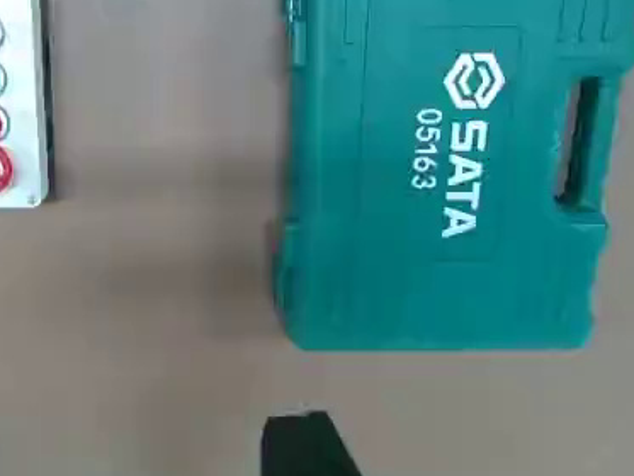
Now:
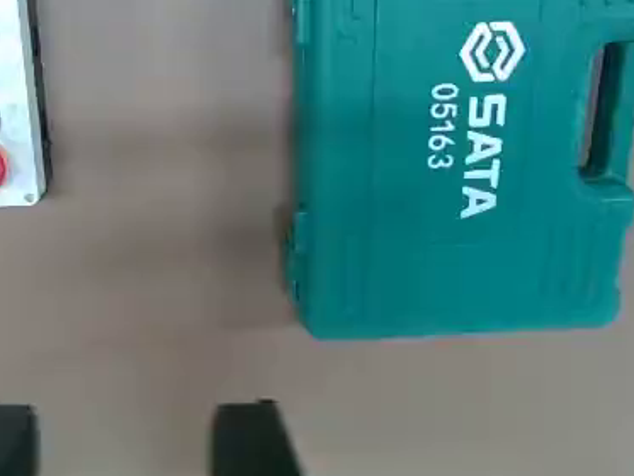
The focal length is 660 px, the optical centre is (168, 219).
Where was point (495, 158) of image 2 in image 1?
[475, 182]
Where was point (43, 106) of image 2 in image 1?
[50, 114]
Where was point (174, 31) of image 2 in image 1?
[177, 50]
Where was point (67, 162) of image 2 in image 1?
[70, 170]
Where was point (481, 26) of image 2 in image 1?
[465, 56]
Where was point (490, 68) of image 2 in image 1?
[472, 96]
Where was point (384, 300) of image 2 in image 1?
[368, 313]
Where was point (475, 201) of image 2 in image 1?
[455, 221]
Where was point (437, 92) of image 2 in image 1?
[422, 116]
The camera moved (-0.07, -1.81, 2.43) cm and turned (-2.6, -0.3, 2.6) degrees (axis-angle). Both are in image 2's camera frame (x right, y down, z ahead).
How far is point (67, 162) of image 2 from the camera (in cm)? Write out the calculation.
Same point in image 1: (70, 170)
Lens distortion: small
Without the rotation = (70, 170) rotated by (2.6, 0.3, -2.6) degrees = (70, 144)
Shift in y = 144 - 162 = -18 px
Pixels from centre = 144 - 219 = -75 px
Depth = (focal length * move down - pixels from centre * move ahead) / shift = (660 * (-1.81) - (-75) * 2.43) / (-18) = (-1194.6 - (-182.25)) / (-18) = -1012.35 / (-18) = 56.2 cm
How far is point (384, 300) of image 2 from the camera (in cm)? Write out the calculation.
Same point in image 1: (368, 313)
Lens distortion: small
Without the rotation = (368, 313) rotated by (2.6, 0.3, -2.6) degrees = (374, 274)
Shift in y = 274 - 300 = -26 px
Pixels from centre = 274 - 219 = 55 px
Depth = (focal length * move down - pixels from centre * move ahead) / shift = (660 * (-1.81) - 55 * 2.43) / (-26) = (-1194.6 - 133.65) / (-26) = -1328.25 / (-26) = 51.1 cm
